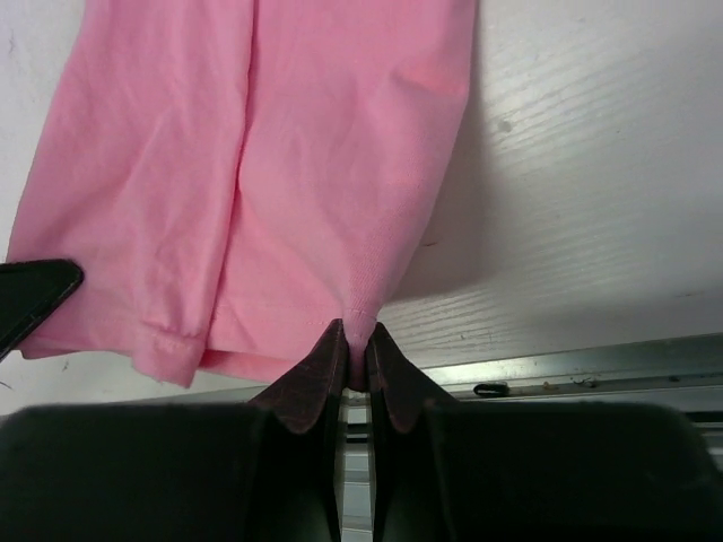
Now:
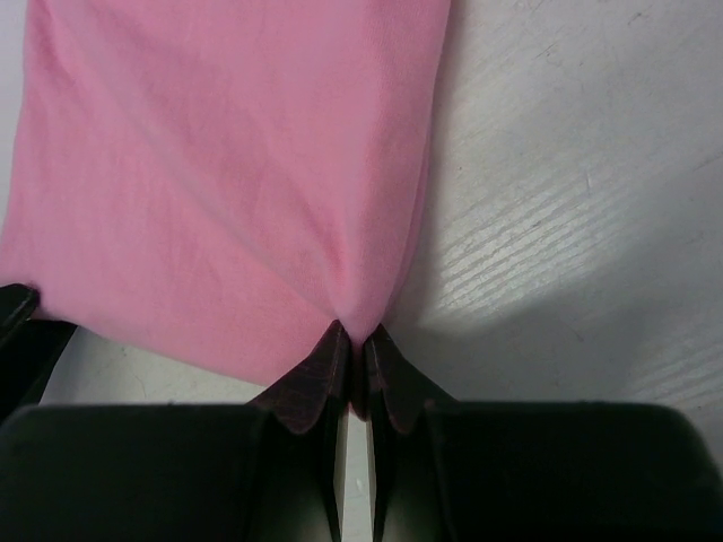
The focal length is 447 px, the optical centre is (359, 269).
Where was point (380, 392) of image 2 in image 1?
on the gripper
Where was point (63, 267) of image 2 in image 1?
out of view
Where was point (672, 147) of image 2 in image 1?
out of view
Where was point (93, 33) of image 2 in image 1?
out of view
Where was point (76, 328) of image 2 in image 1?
out of view
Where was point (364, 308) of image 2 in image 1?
moved
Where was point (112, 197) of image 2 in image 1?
out of view
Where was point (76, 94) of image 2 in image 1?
out of view
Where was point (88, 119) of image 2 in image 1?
out of view
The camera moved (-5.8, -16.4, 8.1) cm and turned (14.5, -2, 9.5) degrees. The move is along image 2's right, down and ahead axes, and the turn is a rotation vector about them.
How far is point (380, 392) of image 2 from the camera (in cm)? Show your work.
Same point in image 1: it moves with the camera, so can't triangulate
Depth ≈ 8.6 cm
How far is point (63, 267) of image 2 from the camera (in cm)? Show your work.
Same point in image 1: out of view, so can't triangulate
Depth ≈ 22.0 cm
